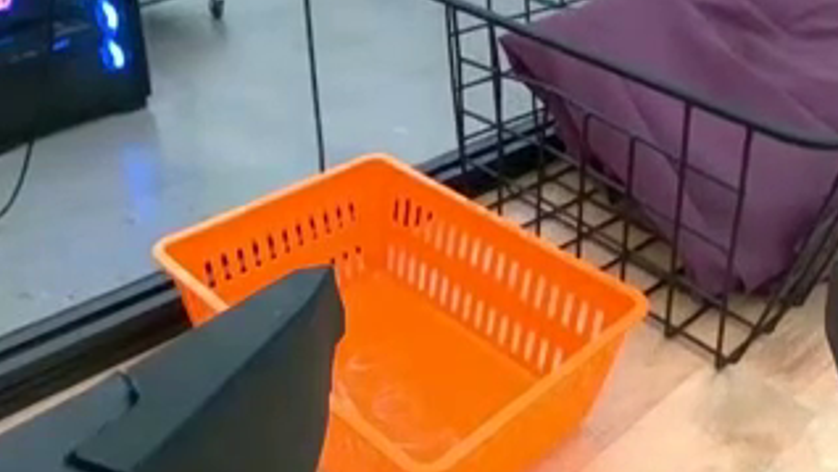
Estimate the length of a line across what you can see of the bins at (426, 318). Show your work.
Real size ≈ 14.8 cm
Edges: (309, 181), (546, 460)
Apparent size = √((546 − 309)² + (460 − 181)²) = 366 px
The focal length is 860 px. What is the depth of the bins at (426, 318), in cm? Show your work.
Distance = focal length × real size / apparent size = 860 × 14.8 / 366 = 34.8 cm
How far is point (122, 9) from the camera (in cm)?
211.6
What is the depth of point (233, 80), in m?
2.368
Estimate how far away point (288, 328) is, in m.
0.087
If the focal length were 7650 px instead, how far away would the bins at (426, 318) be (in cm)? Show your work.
Distance = focal length × real size / apparent size = 7650 × 14.8 / 366 = 309.3 cm
